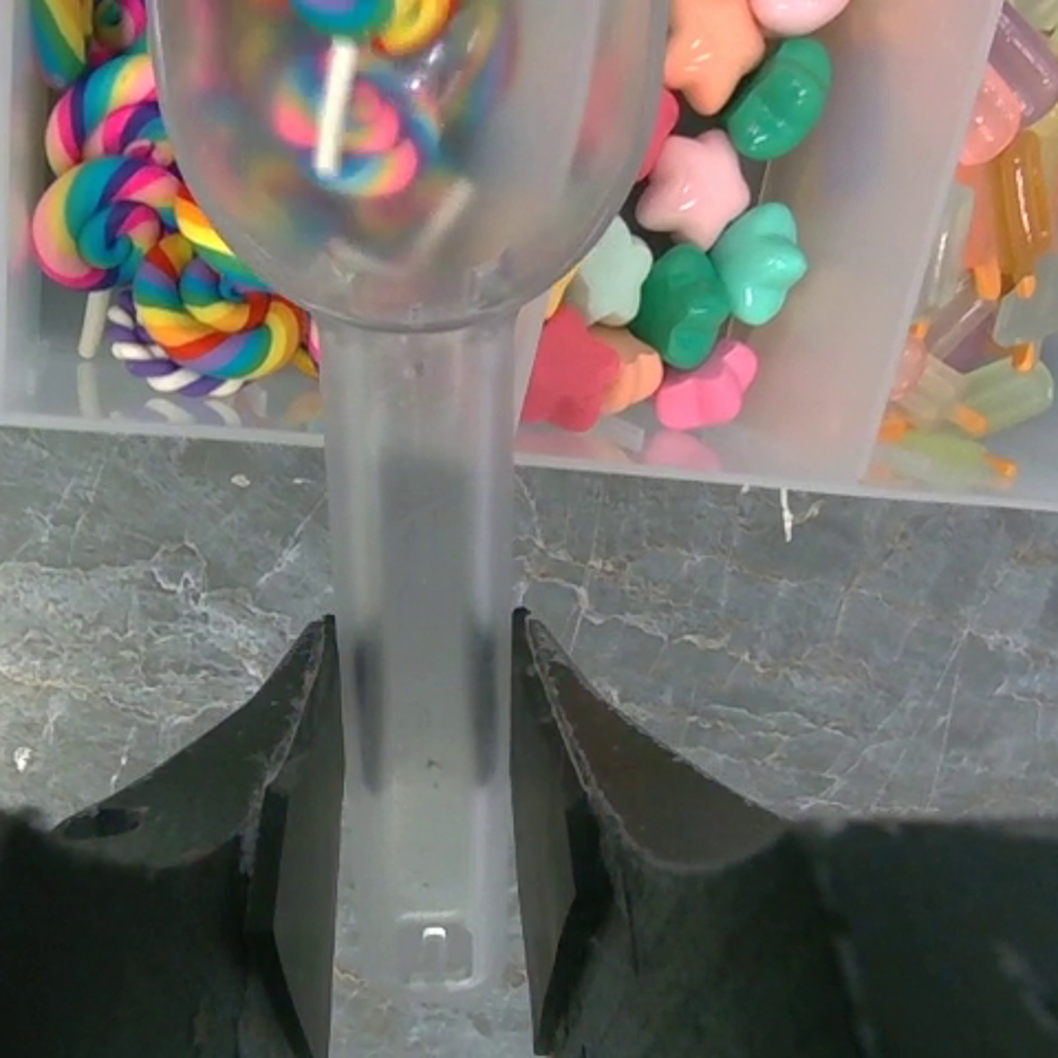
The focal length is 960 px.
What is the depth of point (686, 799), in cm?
8.0
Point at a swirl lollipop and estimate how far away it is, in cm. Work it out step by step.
Position in the image: (223, 325)
Edges: (137, 273), (286, 363)
Apparent size = sqrt((286 - 137)^2 + (363 - 273)^2) = 174 px
True size ≈ 2.7 cm
Distance from the camera = focal length * true size / apparent size = 960 * 2.7 / 174 = 14.9 cm
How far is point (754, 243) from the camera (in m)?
0.19
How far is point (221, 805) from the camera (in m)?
0.08
